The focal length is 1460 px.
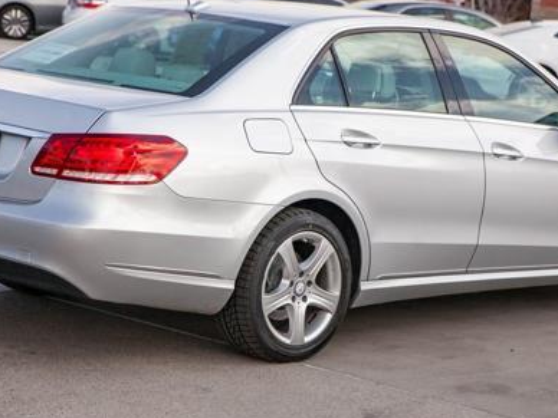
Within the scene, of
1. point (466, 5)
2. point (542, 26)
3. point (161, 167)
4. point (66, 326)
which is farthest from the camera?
point (466, 5)

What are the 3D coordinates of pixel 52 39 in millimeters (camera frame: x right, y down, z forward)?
(-1043, -782, 6719)

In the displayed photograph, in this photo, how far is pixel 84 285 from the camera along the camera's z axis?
546 centimetres

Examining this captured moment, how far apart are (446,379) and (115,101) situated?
176 centimetres

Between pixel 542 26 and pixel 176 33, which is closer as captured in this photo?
pixel 176 33

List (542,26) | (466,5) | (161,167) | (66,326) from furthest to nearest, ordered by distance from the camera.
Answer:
(466,5) → (542,26) → (66,326) → (161,167)

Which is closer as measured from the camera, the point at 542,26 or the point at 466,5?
the point at 542,26

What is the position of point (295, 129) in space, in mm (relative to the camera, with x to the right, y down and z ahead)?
(68, -323, 5961)

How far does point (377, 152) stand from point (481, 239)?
815 mm

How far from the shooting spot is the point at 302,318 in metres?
6.01

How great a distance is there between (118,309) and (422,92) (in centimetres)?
170

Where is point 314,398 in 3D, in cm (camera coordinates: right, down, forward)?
(13, 72, 557)

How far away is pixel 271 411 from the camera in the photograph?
535 centimetres

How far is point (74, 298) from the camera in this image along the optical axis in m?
5.61

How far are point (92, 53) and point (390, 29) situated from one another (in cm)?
135

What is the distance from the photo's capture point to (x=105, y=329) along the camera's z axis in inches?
254

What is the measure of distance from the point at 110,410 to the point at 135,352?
878mm

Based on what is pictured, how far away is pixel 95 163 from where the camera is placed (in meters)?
5.43

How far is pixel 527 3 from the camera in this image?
206ft

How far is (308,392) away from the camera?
565cm

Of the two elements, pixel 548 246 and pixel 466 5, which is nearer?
pixel 548 246

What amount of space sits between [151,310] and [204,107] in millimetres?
1425

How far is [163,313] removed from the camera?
6.79 meters
